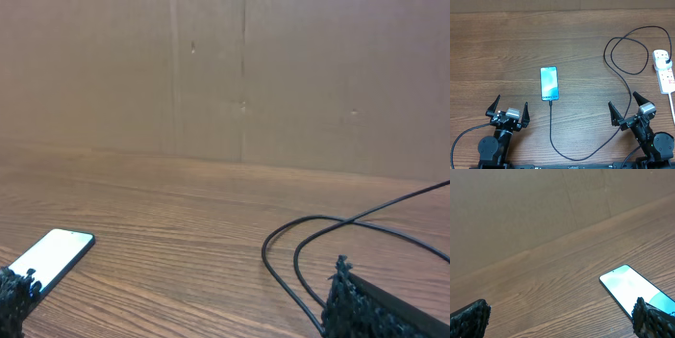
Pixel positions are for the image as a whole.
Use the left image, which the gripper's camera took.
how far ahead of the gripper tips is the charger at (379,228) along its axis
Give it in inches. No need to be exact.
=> 11 in
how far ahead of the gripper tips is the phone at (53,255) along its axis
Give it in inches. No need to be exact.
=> 10 in
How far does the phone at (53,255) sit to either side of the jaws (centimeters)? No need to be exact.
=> Left: 17 cm
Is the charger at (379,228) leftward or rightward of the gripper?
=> Right
